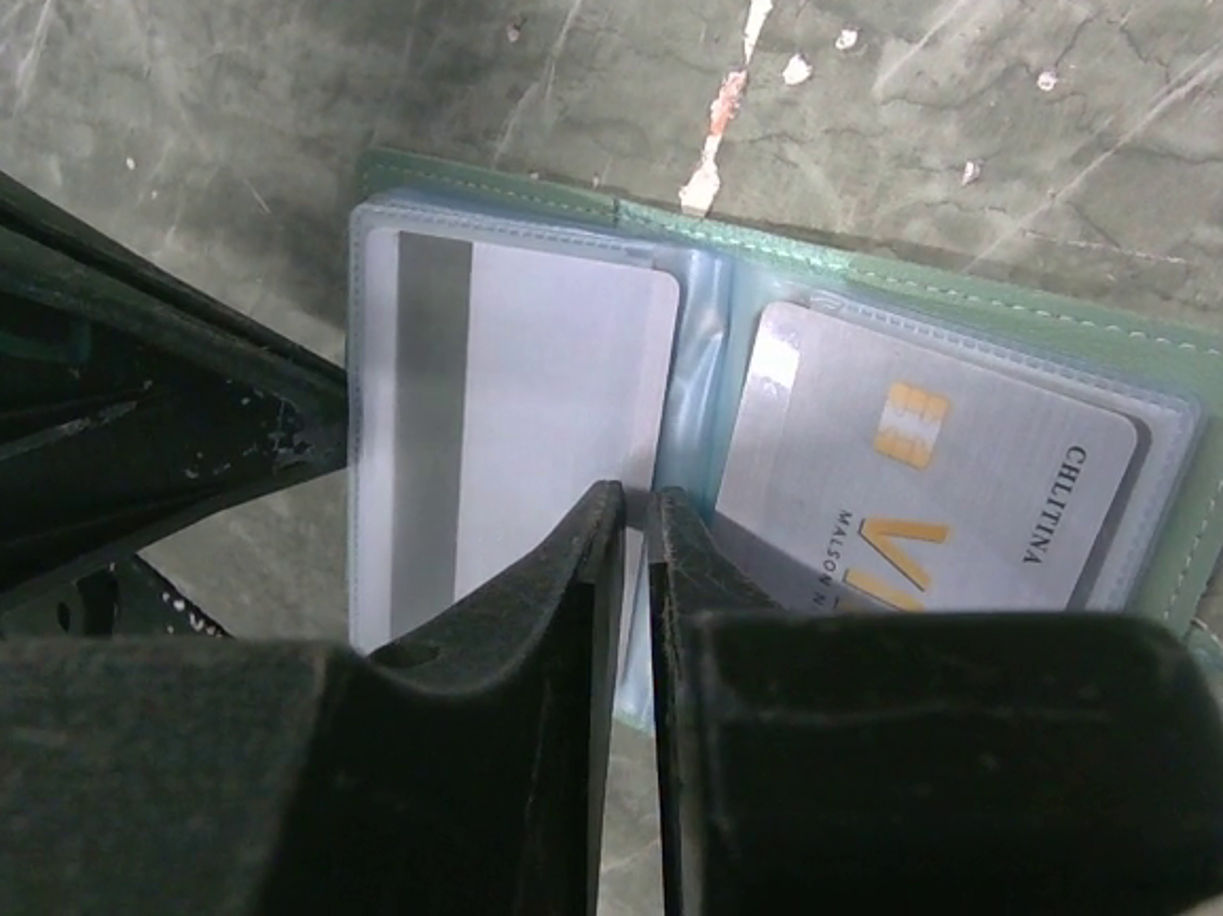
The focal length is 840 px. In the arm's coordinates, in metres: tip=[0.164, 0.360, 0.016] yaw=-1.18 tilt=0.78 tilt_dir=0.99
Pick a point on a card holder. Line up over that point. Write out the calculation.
Card holder: at (731, 269)
Where the gripper would land: (670, 484)
Gap right in the image ≈ 0.014 m
Gap up in the image ≈ 0.041 m
Image right, in the arm's axes = (cos(yaw), sin(yaw)) = (cos(-1.18), sin(-1.18)) = (0.381, -0.925)
Image up, in the arm's axes = (-sin(yaw), cos(yaw)) = (0.925, 0.381)
Move = gap right * image right + gap up * image up = 0.014 * (0.381, -0.925) + 0.041 * (0.925, 0.381) = (0.043, 0.003) m
Goal = tip + move = (0.164, 0.360) + (0.043, 0.003) = (0.207, 0.363) m
Length of the move = sqrt(0.043^2 + 0.003^2) = 0.043 m
Lined up before the move (within 0.02 m)? 0.043 >= 0.02, so no
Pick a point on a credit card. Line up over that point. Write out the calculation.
Credit card: at (904, 477)
Where the gripper would land: (670, 484)
Gap right in the image ≈ 0.045 m
Gap up in the image ≈ 0.014 m
Image right, in the arm's axes = (cos(yaw), sin(yaw)) = (cos(-1.18), sin(-1.18)) = (0.381, -0.925)
Image up, in the arm's axes = (-sin(yaw), cos(yaw)) = (0.925, 0.381)
Move = gap right * image right + gap up * image up = 0.045 * (0.381, -0.925) + 0.014 * (0.925, 0.381) = (0.030, -0.036) m
Goal = tip + move = (0.164, 0.360) + (0.030, -0.036) = (0.194, 0.324) m
Length of the move = sqrt(0.030^2 + (-0.036)^2) = 0.047 m
Lined up before the move (within 0.02 m)? 0.047 >= 0.02, so no
